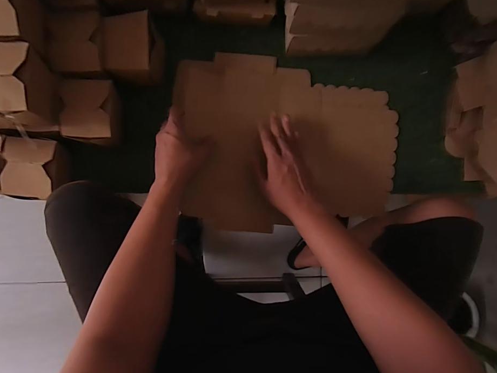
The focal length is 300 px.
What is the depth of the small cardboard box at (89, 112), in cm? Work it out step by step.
Endpoints: (89, 79), (90, 143)
True size ≈ 11.5 cm
Apparent size = sqrt((90 - 89)^2 + (143 - 79)^2) = 64 px
Distance = focal length * true size / apparent size = 300 * 11.5 / 64 = 53.9 cm
